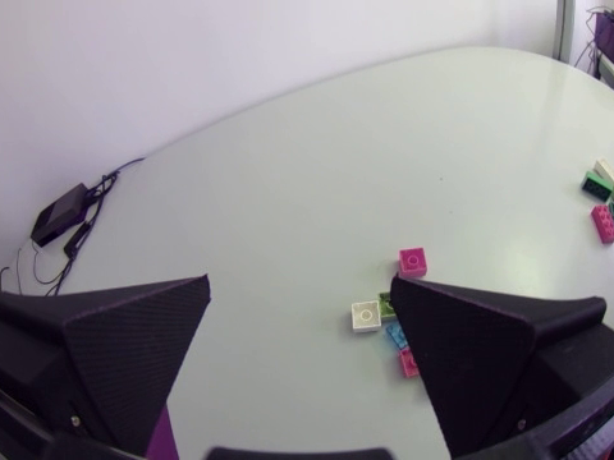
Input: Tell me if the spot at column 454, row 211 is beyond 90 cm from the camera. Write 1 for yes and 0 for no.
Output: 0
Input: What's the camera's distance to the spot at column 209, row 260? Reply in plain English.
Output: 44.6 cm.
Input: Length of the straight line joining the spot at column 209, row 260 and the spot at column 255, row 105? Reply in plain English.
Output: My estimate is 47.2 cm.
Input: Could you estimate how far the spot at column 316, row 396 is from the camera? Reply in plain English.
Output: That's 29.3 cm.
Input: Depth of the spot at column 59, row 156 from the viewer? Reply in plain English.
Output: That's 60.0 cm.
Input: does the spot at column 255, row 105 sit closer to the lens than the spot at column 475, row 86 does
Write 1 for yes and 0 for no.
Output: 0
